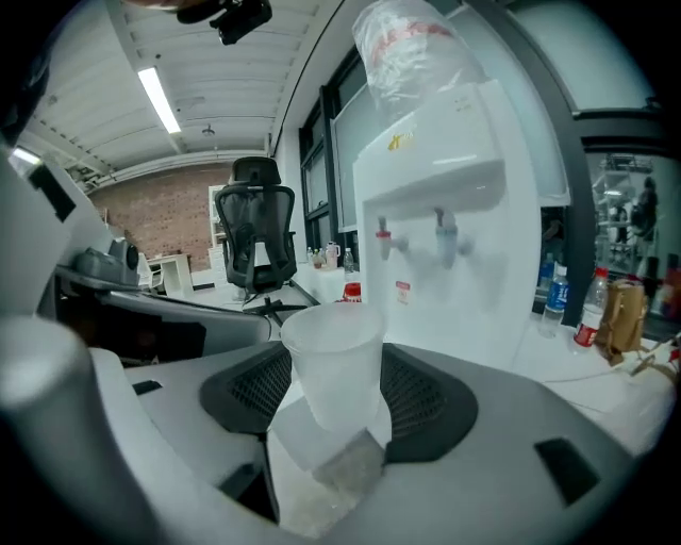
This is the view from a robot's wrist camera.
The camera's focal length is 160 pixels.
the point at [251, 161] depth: 81 centimeters
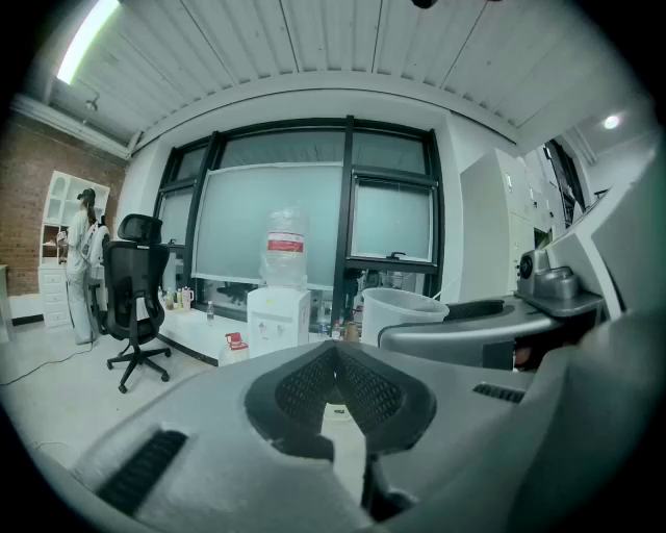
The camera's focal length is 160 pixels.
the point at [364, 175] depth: 129 centimeters
